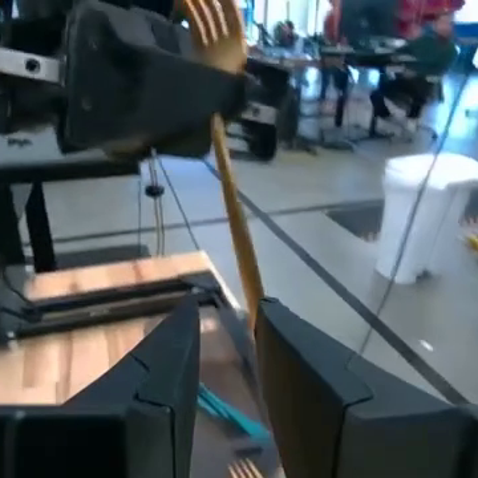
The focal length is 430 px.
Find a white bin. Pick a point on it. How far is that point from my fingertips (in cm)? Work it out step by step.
Where the fingertips would meet: pixel (233, 314), depth ~ 10.9 cm
White bin: pixel (457, 177), depth ~ 192.0 cm
Forward = object depth - fingertip depth = 192.0 - 10.9 = 181.1 cm
Right of the fingertips ~ 118.5 cm
Down from the fingertips ~ -30.7 cm
Total distance = sqrt(forward**2 + right**2 + down**2) = sqrt(181.1**2 + 118.5**2 + (-30.7)**2) = 218.6 cm
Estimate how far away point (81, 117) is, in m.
0.183
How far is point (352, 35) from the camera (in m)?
3.890
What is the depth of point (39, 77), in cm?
18.5
